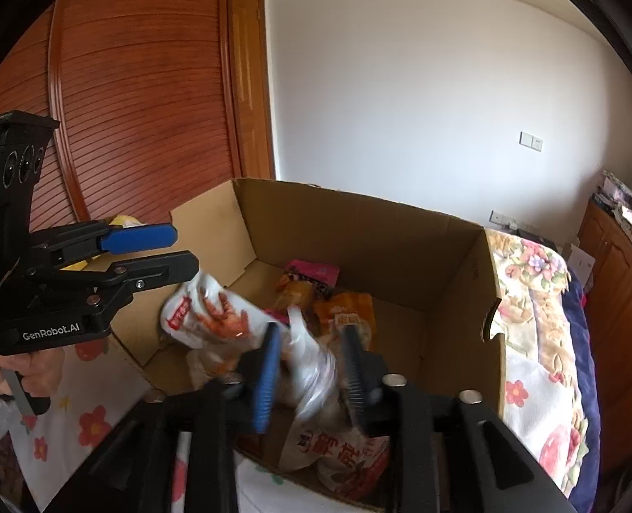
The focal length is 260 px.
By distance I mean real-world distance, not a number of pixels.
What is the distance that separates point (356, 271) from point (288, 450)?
0.203m

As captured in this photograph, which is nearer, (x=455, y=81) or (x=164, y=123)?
(x=164, y=123)

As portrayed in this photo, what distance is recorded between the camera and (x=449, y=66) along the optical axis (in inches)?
42.97

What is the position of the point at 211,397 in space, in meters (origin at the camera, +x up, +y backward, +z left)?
(-0.043, -0.064, 0.032)

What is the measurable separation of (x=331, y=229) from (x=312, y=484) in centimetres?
25.0

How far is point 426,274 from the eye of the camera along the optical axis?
253mm

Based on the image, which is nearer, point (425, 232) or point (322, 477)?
point (322, 477)

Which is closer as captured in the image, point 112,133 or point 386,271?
point 386,271

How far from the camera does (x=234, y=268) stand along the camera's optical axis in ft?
1.079

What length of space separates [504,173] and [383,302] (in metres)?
1.633

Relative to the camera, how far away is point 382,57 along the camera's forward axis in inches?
49.36

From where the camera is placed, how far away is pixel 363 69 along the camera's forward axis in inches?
53.59

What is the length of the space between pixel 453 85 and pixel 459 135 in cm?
33.6

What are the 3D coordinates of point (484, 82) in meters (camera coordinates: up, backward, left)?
(1.067, -1.034, -1.030)

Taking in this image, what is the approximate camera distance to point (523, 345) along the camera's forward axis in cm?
47.9

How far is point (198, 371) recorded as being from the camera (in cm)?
17.9

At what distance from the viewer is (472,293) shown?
17.2 centimetres

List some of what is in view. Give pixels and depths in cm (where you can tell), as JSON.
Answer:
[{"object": "box", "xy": [358, 237], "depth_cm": 27.1}, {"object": "slatted wooden door", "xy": [131, 113], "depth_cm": 54.9}, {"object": "flower-print bedspread", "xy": [534, 321]}, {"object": "chicken-feet packet", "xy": [213, 317], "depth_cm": 21.9}, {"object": "blurred clear bag", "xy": [313, 363]}]
